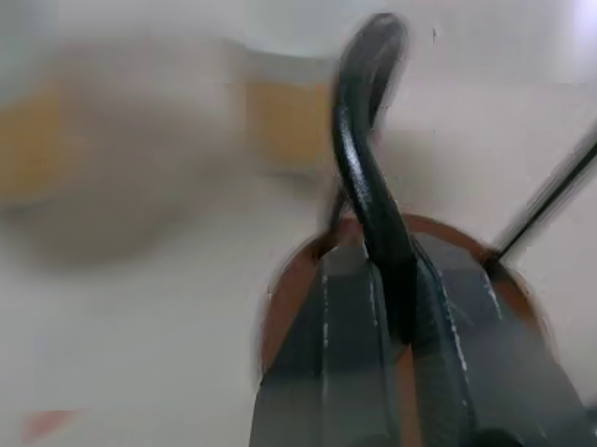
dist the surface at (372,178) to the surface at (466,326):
3 cm
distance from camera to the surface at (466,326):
7 cm
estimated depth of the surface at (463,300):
7 cm
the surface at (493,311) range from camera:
7 cm
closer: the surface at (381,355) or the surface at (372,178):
the surface at (381,355)
